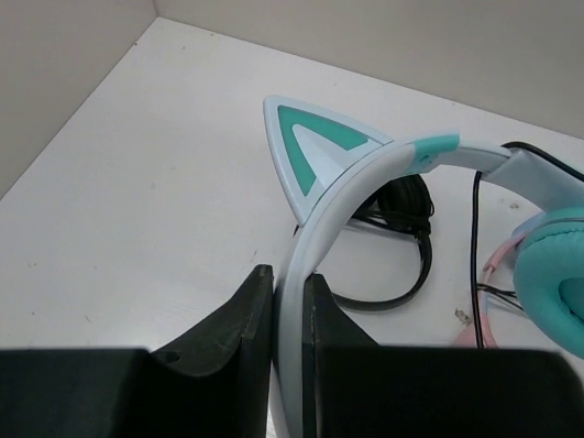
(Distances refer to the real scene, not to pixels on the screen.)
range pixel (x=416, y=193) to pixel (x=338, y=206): 13.0 inches.
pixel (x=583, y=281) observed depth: 7.2 inches.
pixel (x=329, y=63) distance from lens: 24.8 inches.
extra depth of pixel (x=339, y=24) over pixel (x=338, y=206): 16.8 inches.
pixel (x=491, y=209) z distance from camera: 20.2 inches.
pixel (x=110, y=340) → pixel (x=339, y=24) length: 18.5 inches.
